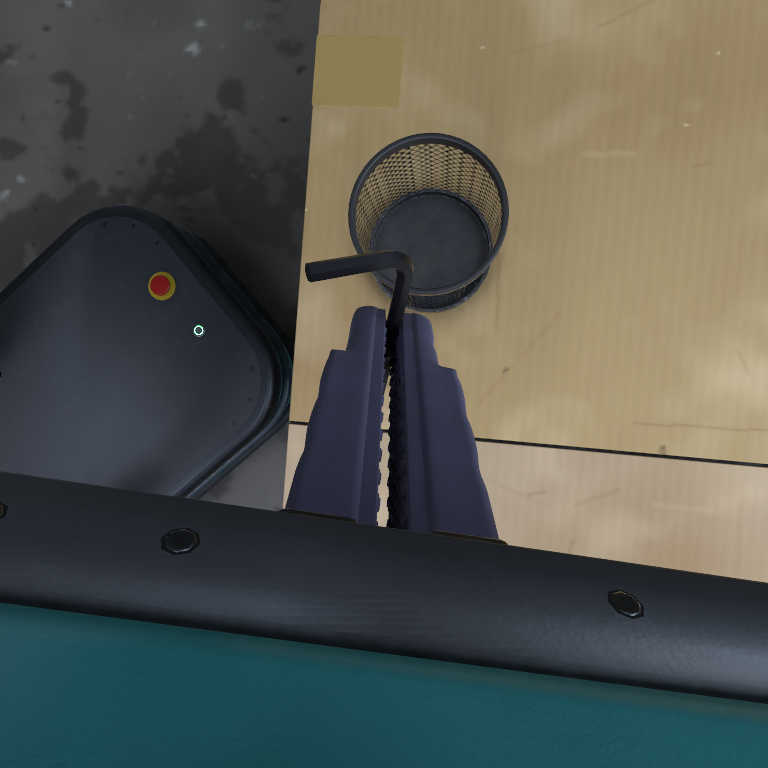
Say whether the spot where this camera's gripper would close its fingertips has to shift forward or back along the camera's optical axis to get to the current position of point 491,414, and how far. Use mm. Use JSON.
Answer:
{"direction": "forward", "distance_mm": 173}

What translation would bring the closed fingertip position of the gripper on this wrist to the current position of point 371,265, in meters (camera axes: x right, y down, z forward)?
(-0.005, -0.019, -0.042)

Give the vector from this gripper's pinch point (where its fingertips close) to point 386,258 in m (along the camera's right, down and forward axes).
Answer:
(-0.001, -0.021, -0.041)

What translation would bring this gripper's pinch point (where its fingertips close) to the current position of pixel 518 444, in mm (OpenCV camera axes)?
(90, 57, 172)

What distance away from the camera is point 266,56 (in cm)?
118.3

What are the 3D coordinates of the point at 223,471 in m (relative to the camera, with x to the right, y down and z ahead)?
(-0.296, 0.161, 1.029)

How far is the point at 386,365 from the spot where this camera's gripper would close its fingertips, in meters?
0.009

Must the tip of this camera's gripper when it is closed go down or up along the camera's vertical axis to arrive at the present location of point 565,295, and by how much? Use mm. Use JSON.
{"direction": "up", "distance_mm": 43}

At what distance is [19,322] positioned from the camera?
963 mm

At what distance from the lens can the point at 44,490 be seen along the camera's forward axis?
0.074 meters

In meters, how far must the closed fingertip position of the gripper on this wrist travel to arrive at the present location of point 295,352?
0.196

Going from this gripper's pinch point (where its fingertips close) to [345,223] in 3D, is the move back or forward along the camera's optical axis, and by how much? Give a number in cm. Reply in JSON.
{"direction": "forward", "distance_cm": 17.9}

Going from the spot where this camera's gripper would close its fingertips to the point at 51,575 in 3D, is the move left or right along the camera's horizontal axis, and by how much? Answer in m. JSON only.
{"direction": "left", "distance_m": 0.039}

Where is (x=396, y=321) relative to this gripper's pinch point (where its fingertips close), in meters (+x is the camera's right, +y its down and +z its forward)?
(0.003, -0.005, -0.016)

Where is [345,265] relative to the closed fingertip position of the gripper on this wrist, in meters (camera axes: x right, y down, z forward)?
(-0.013, -0.018, -0.046)

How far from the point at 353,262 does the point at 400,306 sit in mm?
29

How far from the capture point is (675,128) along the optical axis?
36.4 centimetres

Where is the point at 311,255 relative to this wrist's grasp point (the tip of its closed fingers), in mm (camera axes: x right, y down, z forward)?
(-52, -74, 182)
